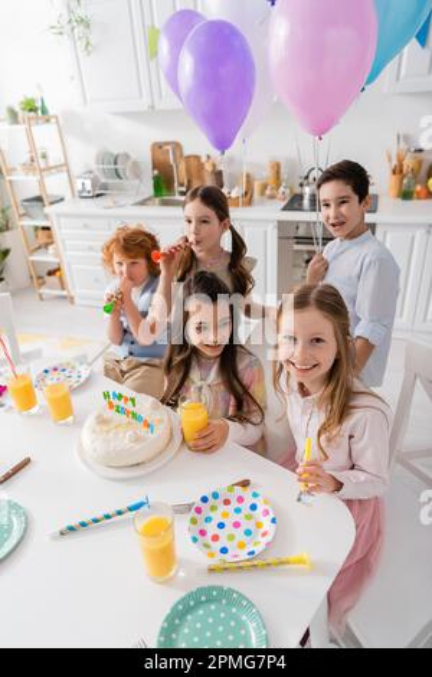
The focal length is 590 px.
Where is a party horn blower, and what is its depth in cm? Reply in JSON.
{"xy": [261, 563], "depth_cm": 109.8}
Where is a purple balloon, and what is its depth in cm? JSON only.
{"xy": [218, 79], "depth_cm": 167.5}
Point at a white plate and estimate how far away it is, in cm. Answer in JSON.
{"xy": [138, 467], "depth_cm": 133.0}
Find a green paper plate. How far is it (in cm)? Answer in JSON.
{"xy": [213, 621], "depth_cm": 103.0}
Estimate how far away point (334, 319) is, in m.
1.347
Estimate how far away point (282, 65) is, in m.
1.574
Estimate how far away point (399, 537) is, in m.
1.646
